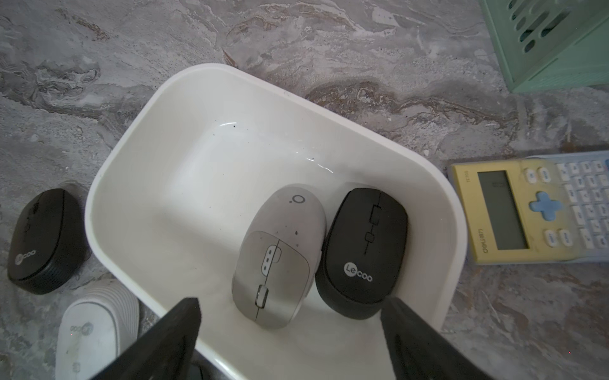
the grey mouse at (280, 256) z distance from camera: 160 mm
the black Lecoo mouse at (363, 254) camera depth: 162 mm
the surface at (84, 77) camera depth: 283 mm
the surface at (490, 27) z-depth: 229 mm
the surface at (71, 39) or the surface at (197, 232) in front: the surface at (197, 232)
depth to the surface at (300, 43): 256 mm
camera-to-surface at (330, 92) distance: 235 mm
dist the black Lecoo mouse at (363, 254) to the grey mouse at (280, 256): 63 mm
